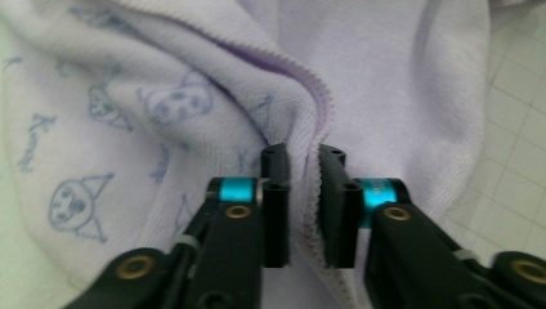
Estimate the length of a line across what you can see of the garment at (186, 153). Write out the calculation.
Actual size ≈ 20.3 cm
Endpoints: (9, 153), (478, 153)
Apparent size = 478 - 9 = 469 px
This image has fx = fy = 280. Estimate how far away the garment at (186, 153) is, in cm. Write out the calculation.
Distance = focal length · actual size / apparent size = 280 · 20.3 / 469 = 12.1 cm
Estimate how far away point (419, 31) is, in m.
0.155
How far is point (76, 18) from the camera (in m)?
0.129
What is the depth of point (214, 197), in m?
0.083
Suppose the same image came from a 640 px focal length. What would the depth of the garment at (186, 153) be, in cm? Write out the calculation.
Distance = focal length · actual size / apparent size = 640 · 20.3 / 469 = 27.7 cm
